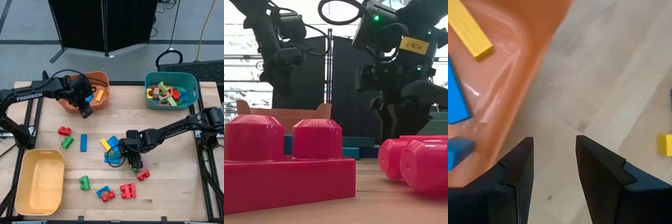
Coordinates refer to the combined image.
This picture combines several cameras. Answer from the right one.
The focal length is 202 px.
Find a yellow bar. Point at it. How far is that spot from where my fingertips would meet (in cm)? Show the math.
Where the fingertips would meet: pixel (553, 149), depth: about 11.0 cm
Yellow bar: pixel (465, 28), depth: about 21.1 cm
Ahead = object depth - fingertip depth = 21.1 - 11.0 = 10.1 cm
Right of the fingertips: about -8.3 cm
Down from the fingertips: about -10.9 cm
Distance = sqrt(ahead^2 + right^2 + down^2) = sqrt(10.1^2 + (-8.3)^2 + (-10.9)^2) = 17.0 cm
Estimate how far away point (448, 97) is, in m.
0.206
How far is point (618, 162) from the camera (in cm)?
7.4
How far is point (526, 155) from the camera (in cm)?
8.1
